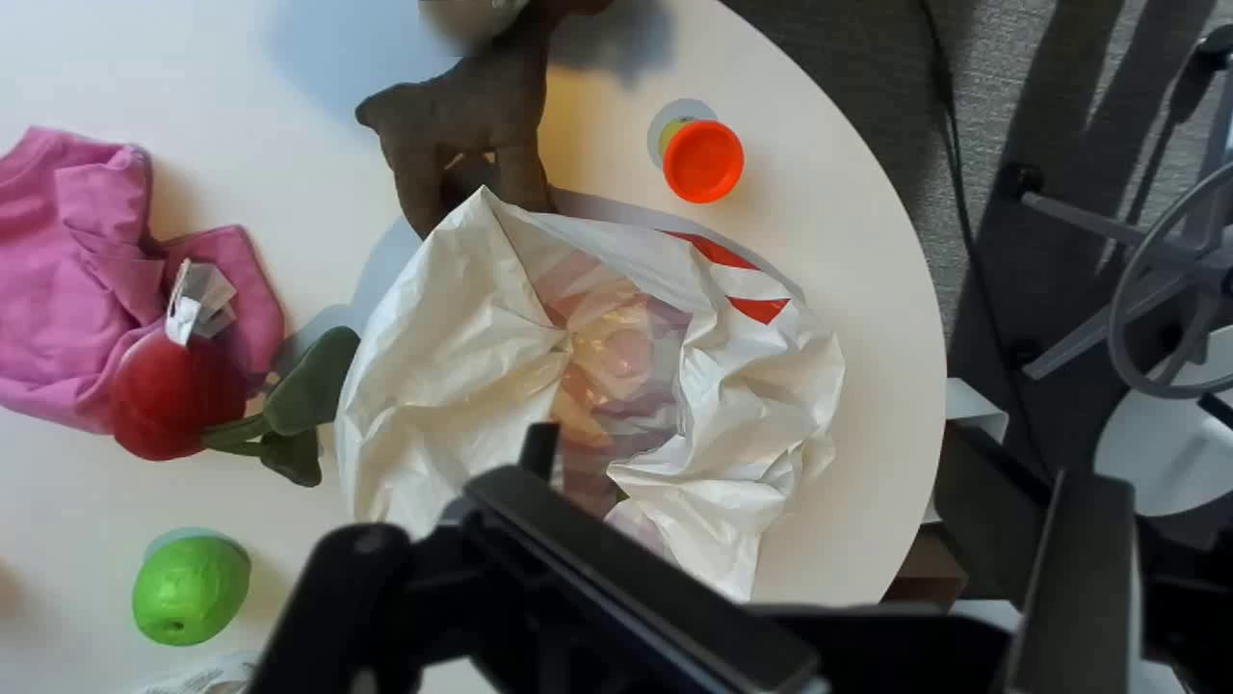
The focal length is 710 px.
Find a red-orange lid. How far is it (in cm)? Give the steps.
Position in the image: (703, 160)
Opposite edges: (674, 191), (733, 132)
Apparent size = sqrt((733 - 674)^2 + (191 - 132)^2) = 83 px
Actual size: about 5.1 cm
Distance from the camera = focal length * actual size / apparent size = 710 * 5.1 / 83 = 43.6 cm
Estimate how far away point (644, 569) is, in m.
0.091
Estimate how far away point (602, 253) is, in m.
0.434
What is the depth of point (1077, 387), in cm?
163.4
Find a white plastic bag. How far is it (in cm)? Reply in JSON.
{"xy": [433, 376], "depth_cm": 44.4}
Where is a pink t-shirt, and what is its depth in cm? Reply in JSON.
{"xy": [72, 280], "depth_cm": 44.3}
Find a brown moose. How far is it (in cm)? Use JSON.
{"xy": [472, 120], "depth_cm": 41.0}
